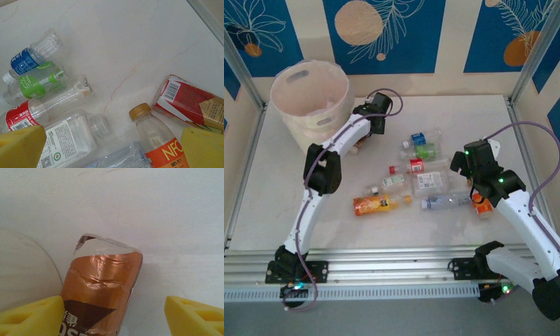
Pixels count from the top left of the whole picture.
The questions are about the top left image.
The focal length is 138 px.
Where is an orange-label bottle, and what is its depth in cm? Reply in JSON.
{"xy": [159, 143], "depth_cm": 21.3}
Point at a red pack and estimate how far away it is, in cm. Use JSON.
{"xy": [185, 98], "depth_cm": 21.5}
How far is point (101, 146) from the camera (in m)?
0.269
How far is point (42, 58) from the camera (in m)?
0.295
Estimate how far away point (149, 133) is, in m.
0.230
